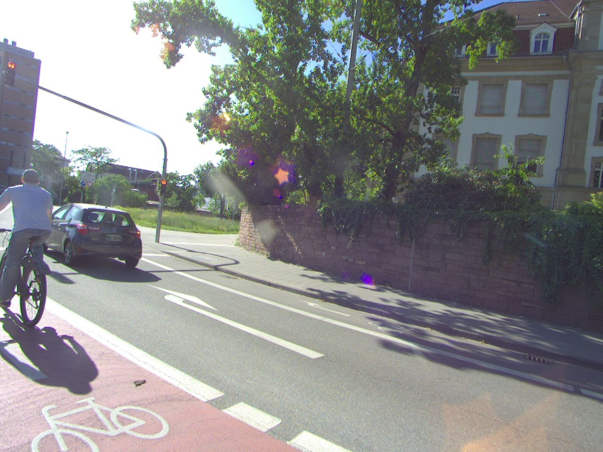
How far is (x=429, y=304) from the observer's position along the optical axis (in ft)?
31.5

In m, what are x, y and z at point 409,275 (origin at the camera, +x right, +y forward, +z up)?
(3.26, 11.15, -1.44)

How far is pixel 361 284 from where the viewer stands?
11810 mm

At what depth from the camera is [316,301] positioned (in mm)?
8936

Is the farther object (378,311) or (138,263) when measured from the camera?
(138,263)

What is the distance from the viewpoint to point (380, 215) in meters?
12.1

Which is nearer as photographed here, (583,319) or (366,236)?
(583,319)

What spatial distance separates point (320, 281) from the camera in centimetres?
1164

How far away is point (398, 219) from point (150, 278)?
23.5 ft

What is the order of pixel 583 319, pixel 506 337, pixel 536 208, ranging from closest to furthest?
pixel 506 337 → pixel 583 319 → pixel 536 208

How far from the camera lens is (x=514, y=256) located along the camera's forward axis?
931 centimetres

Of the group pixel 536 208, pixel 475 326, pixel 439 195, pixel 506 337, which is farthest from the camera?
pixel 439 195

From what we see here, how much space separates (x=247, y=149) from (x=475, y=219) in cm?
1069

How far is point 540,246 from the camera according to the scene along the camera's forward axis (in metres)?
8.88

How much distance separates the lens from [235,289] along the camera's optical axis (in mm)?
9155

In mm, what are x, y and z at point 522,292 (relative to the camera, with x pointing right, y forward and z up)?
(5520, 9135, -1595)

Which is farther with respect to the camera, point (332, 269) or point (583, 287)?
point (332, 269)

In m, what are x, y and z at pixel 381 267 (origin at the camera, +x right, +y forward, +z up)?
(2.57, 11.92, -1.29)

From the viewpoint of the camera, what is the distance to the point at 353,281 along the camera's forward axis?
12.2 m

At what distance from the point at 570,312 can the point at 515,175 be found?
469 cm

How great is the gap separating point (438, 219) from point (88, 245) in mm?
9204

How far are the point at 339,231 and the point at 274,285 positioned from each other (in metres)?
3.93

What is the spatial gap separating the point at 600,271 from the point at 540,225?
5.03ft
